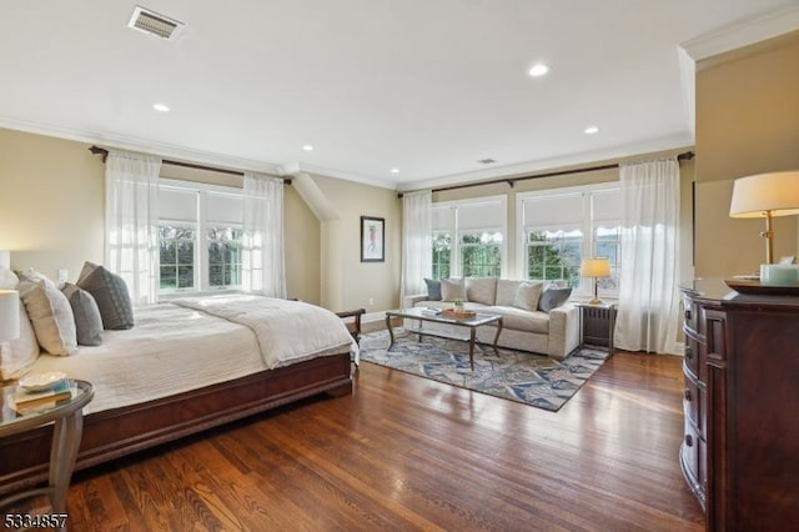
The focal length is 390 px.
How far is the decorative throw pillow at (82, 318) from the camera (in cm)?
241.0
